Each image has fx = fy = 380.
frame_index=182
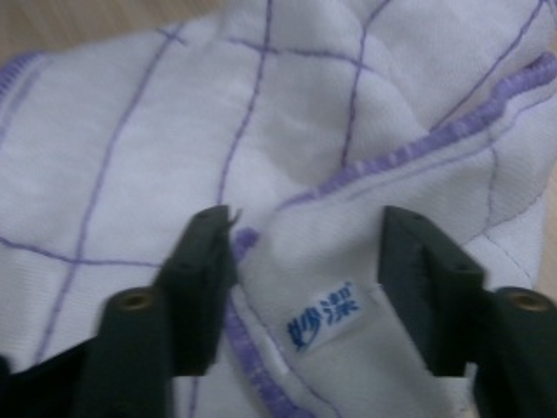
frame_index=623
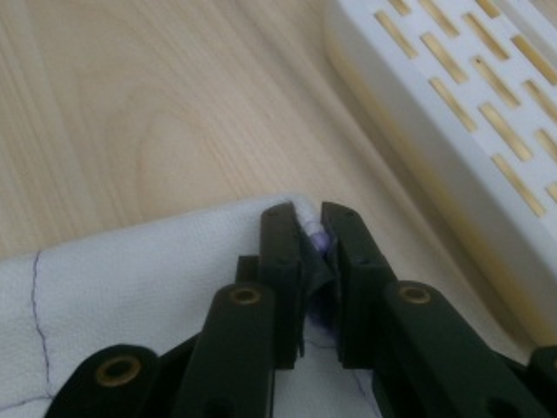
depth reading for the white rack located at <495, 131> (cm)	12
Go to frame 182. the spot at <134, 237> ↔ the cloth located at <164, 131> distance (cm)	4
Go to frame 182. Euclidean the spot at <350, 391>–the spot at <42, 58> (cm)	16
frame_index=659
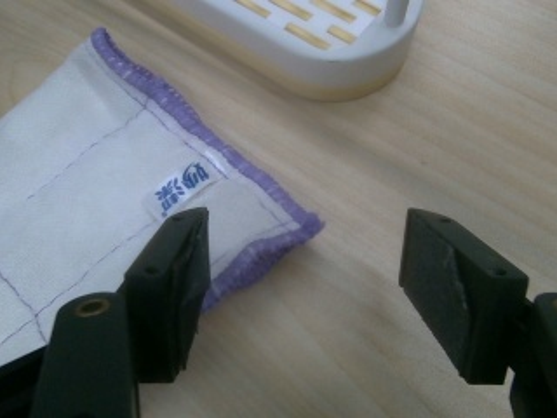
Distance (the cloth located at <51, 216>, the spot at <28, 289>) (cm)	3
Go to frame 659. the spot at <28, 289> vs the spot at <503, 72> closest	spot at <28, 289>
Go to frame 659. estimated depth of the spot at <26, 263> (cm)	14
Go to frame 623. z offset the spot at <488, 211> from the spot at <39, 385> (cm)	2
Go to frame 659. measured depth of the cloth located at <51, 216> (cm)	15
